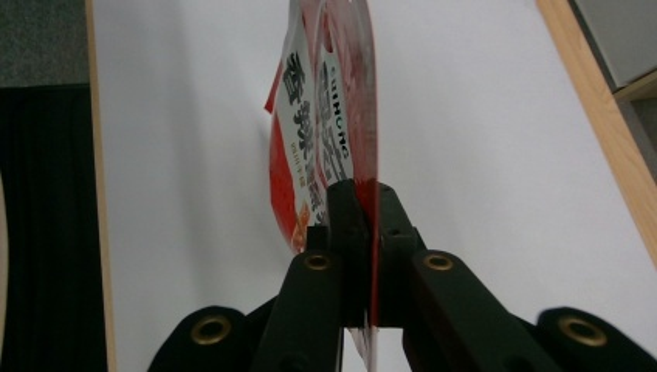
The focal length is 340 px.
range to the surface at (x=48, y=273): 292 millimeters
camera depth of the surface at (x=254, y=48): 319 millimeters
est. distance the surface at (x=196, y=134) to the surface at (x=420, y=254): 253 millimeters
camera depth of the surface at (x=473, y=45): 382 millimeters
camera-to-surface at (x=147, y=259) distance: 246 millimeters
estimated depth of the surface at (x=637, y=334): 317 millimeters
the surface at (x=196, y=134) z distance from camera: 282 millimeters
